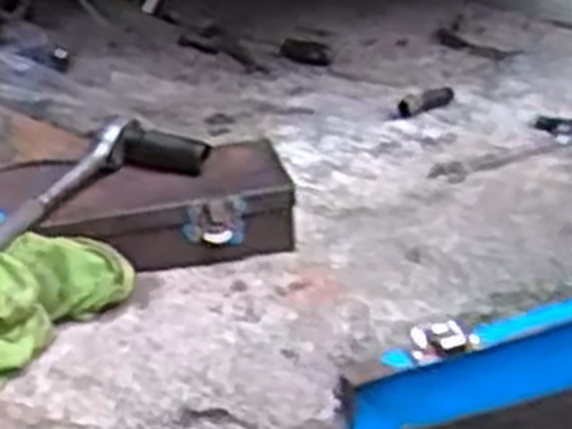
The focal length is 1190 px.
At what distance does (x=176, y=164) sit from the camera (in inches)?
36.12

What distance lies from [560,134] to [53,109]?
0.472m

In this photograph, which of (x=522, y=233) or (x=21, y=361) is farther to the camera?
(x=522, y=233)

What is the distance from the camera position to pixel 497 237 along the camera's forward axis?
92.5 cm

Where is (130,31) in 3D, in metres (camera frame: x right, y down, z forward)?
(-0.190, -0.221, 1.463)

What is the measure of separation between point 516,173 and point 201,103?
340mm

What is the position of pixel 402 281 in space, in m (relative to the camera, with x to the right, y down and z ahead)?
(0.085, 0.049, 0.867)

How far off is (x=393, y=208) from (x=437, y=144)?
0.169 m

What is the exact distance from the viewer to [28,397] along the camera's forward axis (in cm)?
72.0

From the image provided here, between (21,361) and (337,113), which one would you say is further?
(337,113)

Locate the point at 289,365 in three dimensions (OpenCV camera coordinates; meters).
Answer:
(0.002, 0.098, 0.768)

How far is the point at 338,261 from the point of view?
2.896 ft

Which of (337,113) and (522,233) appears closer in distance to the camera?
(522,233)

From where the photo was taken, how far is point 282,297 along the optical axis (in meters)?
0.830

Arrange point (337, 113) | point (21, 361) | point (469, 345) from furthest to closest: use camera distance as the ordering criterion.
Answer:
point (337, 113), point (21, 361), point (469, 345)

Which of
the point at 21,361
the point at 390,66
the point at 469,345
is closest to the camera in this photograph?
the point at 469,345

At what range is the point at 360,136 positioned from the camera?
1.149 m

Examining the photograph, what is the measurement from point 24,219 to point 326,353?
23.4 cm

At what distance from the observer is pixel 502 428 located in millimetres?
494

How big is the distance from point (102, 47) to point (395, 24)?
381mm

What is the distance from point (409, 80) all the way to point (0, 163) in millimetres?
529

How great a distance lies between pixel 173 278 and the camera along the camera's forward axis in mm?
860

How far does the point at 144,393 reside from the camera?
0.737 m
